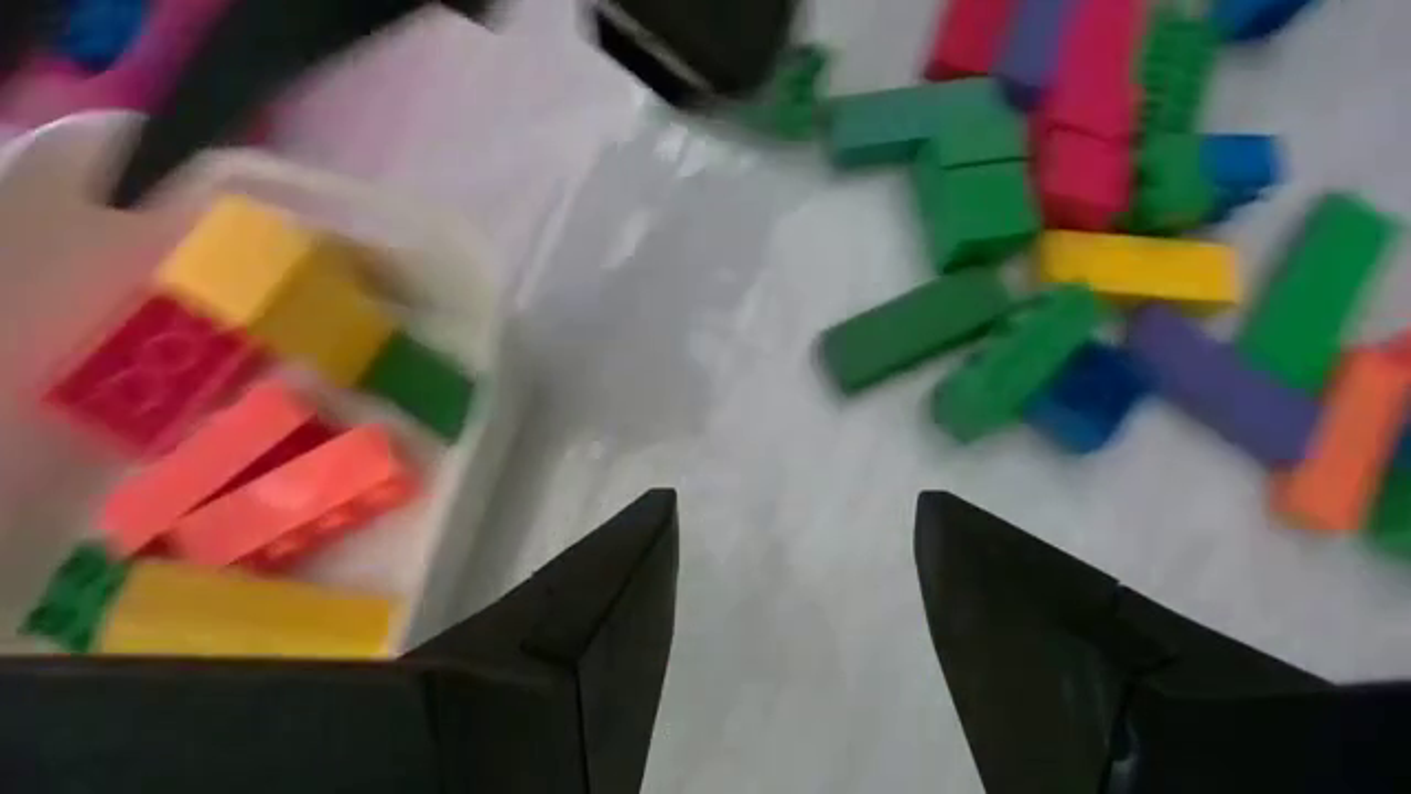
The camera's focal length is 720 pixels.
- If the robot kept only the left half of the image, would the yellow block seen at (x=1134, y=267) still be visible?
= no
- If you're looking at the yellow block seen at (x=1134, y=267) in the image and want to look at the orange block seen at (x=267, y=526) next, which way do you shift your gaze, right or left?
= left
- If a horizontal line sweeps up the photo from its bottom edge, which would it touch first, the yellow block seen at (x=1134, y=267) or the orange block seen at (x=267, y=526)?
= the orange block
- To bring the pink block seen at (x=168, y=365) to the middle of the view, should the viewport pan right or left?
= left
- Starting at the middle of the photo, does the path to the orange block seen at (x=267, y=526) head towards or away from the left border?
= towards
